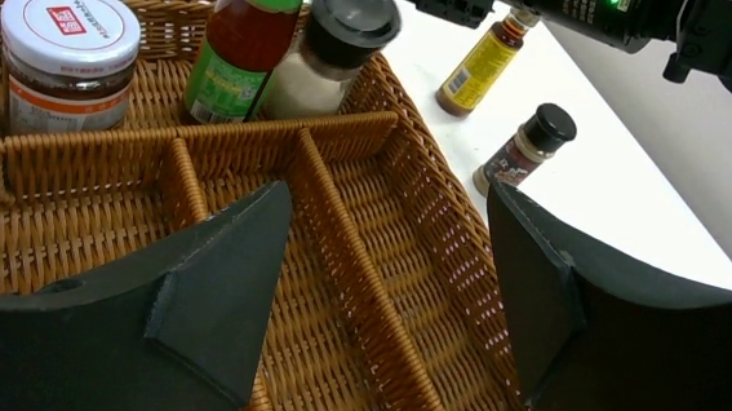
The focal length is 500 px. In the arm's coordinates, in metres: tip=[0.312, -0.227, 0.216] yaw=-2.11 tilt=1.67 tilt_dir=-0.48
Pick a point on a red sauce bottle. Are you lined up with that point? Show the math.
Red sauce bottle: pixel (249, 30)
Spot straight below the gripper: (225, 399)
Gap right in the picture: about -0.055 m, after correcting for the viewing angle (in raw pixels, the point is right of the landing spot)
Gap up in the picture: about 0.162 m
Picture right, in the arm's axes = (cos(yaw), sin(yaw)) = (cos(-2.11), sin(-2.11)) = (-0.513, -0.858)
Picture up, in the arm's axes = (-sin(yaw), cos(yaw)) = (0.858, -0.513)
Move = gap right * picture right + gap up * picture up = -0.055 * (-0.513, -0.858) + 0.162 * (0.858, -0.513) = (0.167, -0.036) m
New position = tip + move = (0.312, -0.227) + (0.167, -0.036) = (0.479, -0.263) m
Length of the move = sqrt(0.167^2 + (-0.036)^2) = 0.171 m
Lined up (within 0.02 m)? 0.171 >= 0.02, so no
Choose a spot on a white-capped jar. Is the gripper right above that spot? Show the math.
White-capped jar: pixel (69, 36)
Spot straight below the gripper: (225, 399)
Gap right in the picture: about -0.135 m
Gap up in the picture: about 0.120 m
Picture right, in the arm's axes = (cos(yaw), sin(yaw)) = (cos(-2.11), sin(-2.11)) = (-0.513, -0.858)
Picture up, in the arm's axes = (-sin(yaw), cos(yaw)) = (0.858, -0.513)
Move = gap right * picture right + gap up * picture up = -0.135 * (-0.513, -0.858) + 0.120 * (0.858, -0.513) = (0.172, 0.054) m
New position = tip + move = (0.312, -0.227) + (0.172, 0.054) = (0.484, -0.173) m
Length of the move = sqrt(0.172^2 + 0.054^2) = 0.180 m
Lined up (within 0.02 m)? 0.180 >= 0.02, so no
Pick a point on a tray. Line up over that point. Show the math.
Tray: pixel (387, 343)
Spot straight below the gripper: (225, 399)
Gap right in the picture: about 0.077 m
Gap up in the picture: about 0.032 m
Picture right, in the arm's axes = (cos(yaw), sin(yaw)) = (cos(-2.11), sin(-2.11)) = (-0.513, -0.858)
Picture up, in the arm's axes = (-sin(yaw), cos(yaw)) = (0.858, -0.513)
Move = gap right * picture right + gap up * picture up = 0.077 * (-0.513, -0.858) + 0.032 * (0.858, -0.513) = (-0.012, -0.082) m
New position = tip + move = (0.312, -0.227) + (-0.012, -0.082) = (0.300, -0.309) m
Length of the move = sqrt((-0.012)^2 + (-0.082)^2) = 0.083 m
Lined up to begin with (within 0.02 m)? 0.083 >= 0.02, so no
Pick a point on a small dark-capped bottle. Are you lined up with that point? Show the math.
Small dark-capped bottle: pixel (550, 129)
Spot straight below the gripper: (225, 399)
Gap right in the picture: about 0.195 m
Gap up in the picture: about 0.215 m
Picture right, in the arm's axes = (cos(yaw), sin(yaw)) = (cos(-2.11), sin(-2.11)) = (-0.513, -0.858)
Picture up, in the arm's axes = (-sin(yaw), cos(yaw)) = (0.858, -0.513)
Move = gap right * picture right + gap up * picture up = 0.195 * (-0.513, -0.858) + 0.215 * (0.858, -0.513) = (0.084, -0.278) m
New position = tip + move = (0.312, -0.227) + (0.084, -0.278) = (0.396, -0.505) m
Length of the move = sqrt(0.084^2 + (-0.278)^2) = 0.290 m
Lined up (within 0.02 m)? 0.290 >= 0.02, so no
